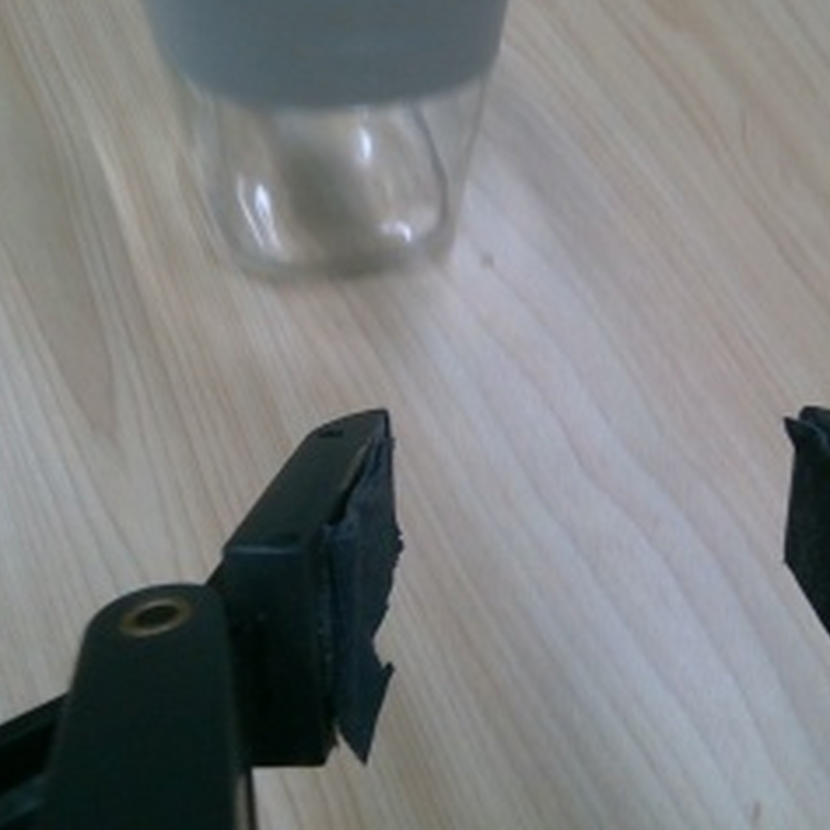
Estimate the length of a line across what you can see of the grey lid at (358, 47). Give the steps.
Actual size ≈ 6.7 cm
Edges: (159, 47), (495, 47)
Apparent size = 495 - 159 = 336 px
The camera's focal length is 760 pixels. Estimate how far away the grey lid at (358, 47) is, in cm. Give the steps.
Depth = focal length * actual size / apparent size = 760 * 6.7 / 336 = 15.2 cm
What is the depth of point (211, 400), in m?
0.197
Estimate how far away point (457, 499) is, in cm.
20.2
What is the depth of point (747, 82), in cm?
29.1
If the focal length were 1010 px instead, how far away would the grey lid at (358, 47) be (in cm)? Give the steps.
Depth = focal length * actual size / apparent size = 1010 * 6.7 / 336 = 20.1 cm
